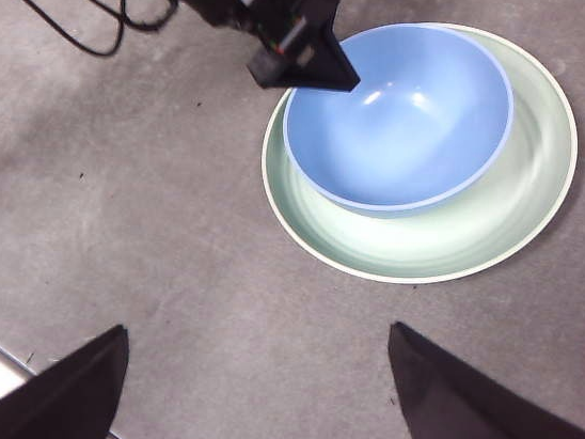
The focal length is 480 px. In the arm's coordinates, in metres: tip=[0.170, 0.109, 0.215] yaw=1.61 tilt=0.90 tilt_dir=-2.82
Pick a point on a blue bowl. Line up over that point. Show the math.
Blue bowl: at (393, 145)
Going straight down, the gripper lands at: (366, 420)
Gap right in the picture ≈ 0.037 m
Gap up in the picture ≈ 0.187 m
Picture right, in the arm's axes = (cos(yaw), sin(yaw)) = (cos(1.61), sin(1.61)) = (-0.039, 0.999)
Picture up, in the arm's axes = (-sin(yaw), cos(yaw)) = (-0.999, -0.039)
Move = gap right × picture right + gap up × picture up = 0.037 × (-0.039, 0.999) + 0.187 × (-0.999, -0.039) = (-0.188, 0.030) m
Goal = tip + move = (0.170, 0.109) + (-0.188, 0.030) = (-0.018, 0.139) m
Distance to move = √((-0.188)² + 0.030²) = 0.190 m
Lined up before moving (within 0.02 m)? 0.190 ≥ 0.02, so no
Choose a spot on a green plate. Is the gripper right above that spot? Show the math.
Green plate: at (459, 238)
Going straight down, the gripper lands at: (366, 420)
Gap right in the picture ≈ 0.070 m
Gap up in the picture ≈ 0.106 m
Picture right, in the arm's axes = (cos(yaw), sin(yaw)) = (cos(1.61), sin(1.61)) = (-0.039, 0.999)
Picture up, in the arm's axes = (-sin(yaw), cos(yaw)) = (-0.999, -0.039)
Move = gap right × picture right + gap up × picture up = 0.070 × (-0.039, 0.999) + 0.106 × (-0.999, -0.039) = (-0.109, 0.066) m
Goal = tip + move = (0.170, 0.109) + (-0.109, 0.066) = (0.061, 0.175) m
Distance to move = √((-0.109)² + 0.066²) = 0.127 m
Lined up (within 0.02 m)? 0.127 ≥ 0.02, so no
